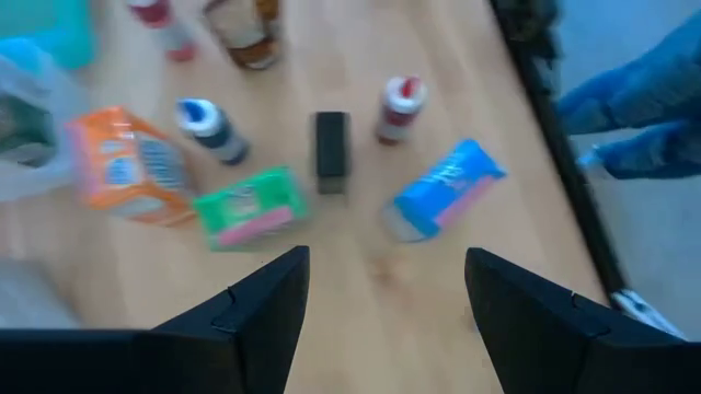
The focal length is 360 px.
Query: Alignment to the small red-capped bottle at (x=405, y=89), two components please: lateral and vertical. I need it in cm.
Result: 3.1 cm to the right, then 4.2 cm up.
Query: Give the two-axis move, ignoring depth, that centers the gripper on the white lid at (x=198, y=111). I need it in cm.
Result: 13.3 cm to the left, then 2.7 cm up.
Query: How much more forward travel do the fingers need to be level with the small red-capped bottle at (x=405, y=89)? I need it in cm.
Result: About 20.6 cm.
